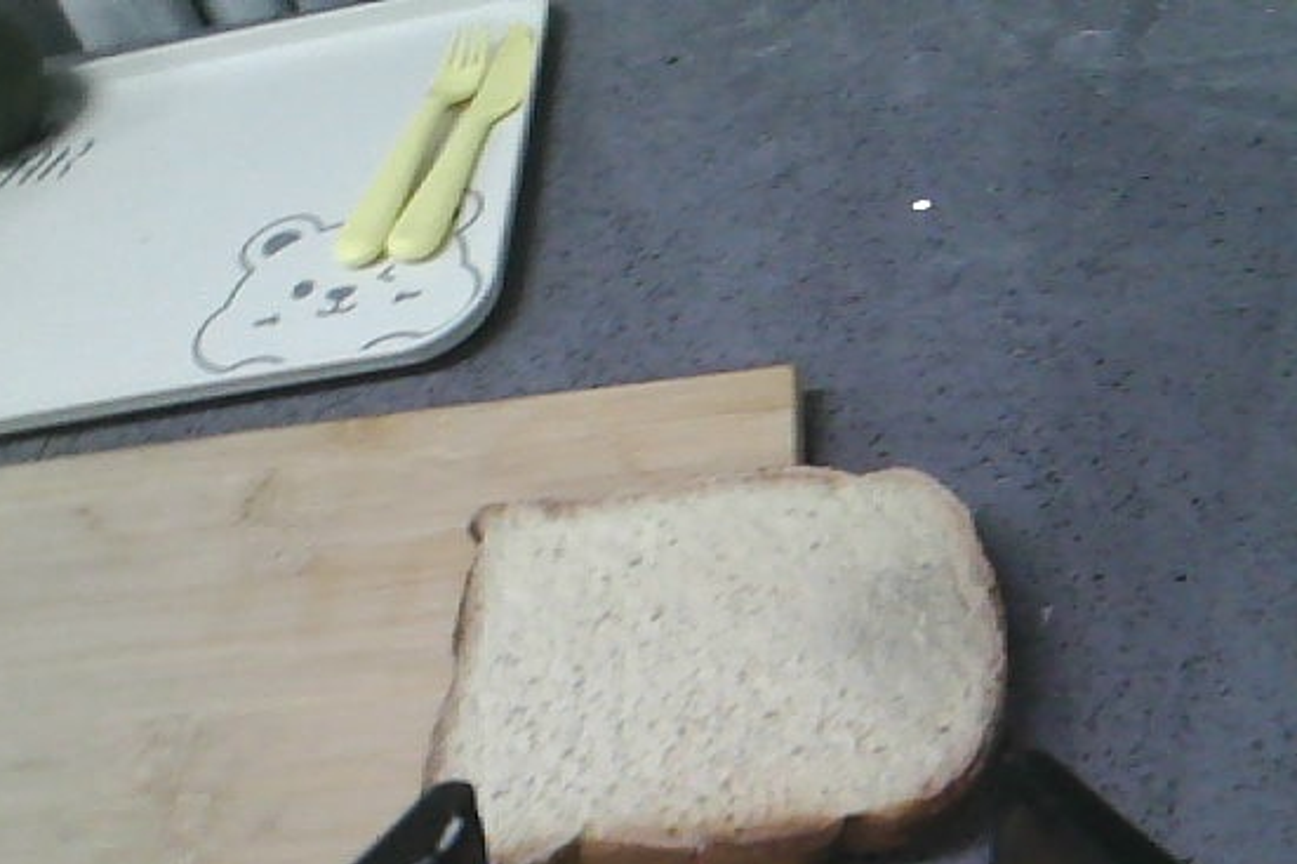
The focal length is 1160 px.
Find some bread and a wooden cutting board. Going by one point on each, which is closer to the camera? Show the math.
Bread: at (721, 681), depth ≈ 27.5 cm
Wooden cutting board: at (220, 613), depth ≈ 34.3 cm
Compare the depths: 27.5 < 34.3
Answer: bread
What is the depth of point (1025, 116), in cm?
44.5
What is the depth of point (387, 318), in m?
0.440
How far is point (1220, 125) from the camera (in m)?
0.417
